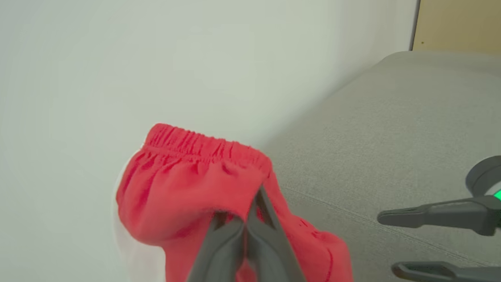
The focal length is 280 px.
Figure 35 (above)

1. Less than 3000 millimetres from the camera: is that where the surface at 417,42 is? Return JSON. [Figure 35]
{"estimate": true}
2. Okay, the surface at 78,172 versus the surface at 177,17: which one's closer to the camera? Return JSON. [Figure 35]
{"estimate": "surface at 78,172"}
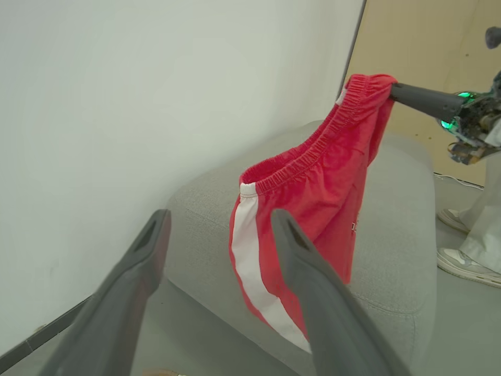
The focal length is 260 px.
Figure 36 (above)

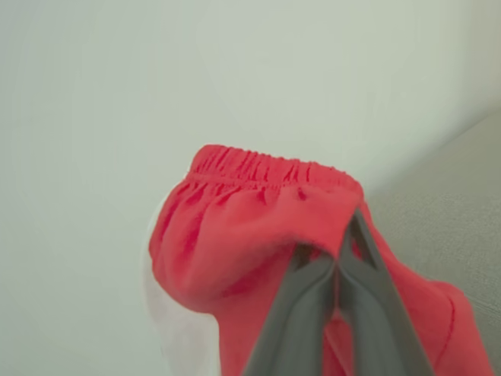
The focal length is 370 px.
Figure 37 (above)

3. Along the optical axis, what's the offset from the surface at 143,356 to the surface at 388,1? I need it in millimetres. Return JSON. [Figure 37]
{"estimate_mm": 118}
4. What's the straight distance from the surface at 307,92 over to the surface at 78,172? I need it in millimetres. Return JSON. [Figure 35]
{"estimate_mm": 723}
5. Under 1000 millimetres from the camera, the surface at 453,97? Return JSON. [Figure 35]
{"estimate": true}
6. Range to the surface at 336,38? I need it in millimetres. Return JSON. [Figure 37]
{"estimate_mm": 653}
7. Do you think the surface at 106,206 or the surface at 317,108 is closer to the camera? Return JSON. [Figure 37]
{"estimate": "surface at 106,206"}
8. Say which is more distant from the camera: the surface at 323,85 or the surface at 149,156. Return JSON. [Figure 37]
{"estimate": "surface at 323,85"}
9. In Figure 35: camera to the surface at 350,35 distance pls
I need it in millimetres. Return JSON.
{"estimate_mm": 1096}
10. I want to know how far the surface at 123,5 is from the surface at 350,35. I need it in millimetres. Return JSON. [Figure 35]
{"estimate_mm": 885}
